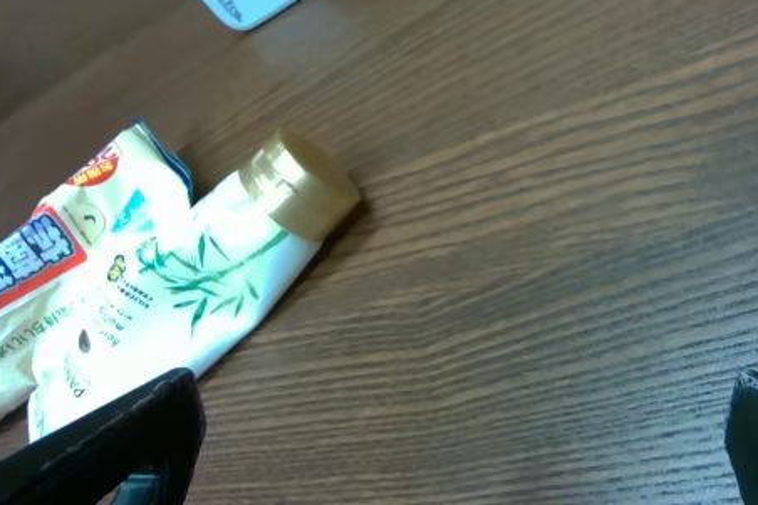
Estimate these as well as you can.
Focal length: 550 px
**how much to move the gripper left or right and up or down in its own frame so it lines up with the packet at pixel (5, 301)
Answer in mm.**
You'd move 251 mm left and 101 mm down.

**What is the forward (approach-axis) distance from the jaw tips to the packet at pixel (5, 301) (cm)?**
Still 17.2 cm.

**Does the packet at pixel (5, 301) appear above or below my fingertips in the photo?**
In the photo, the packet at pixel (5, 301) is above the fingertips.

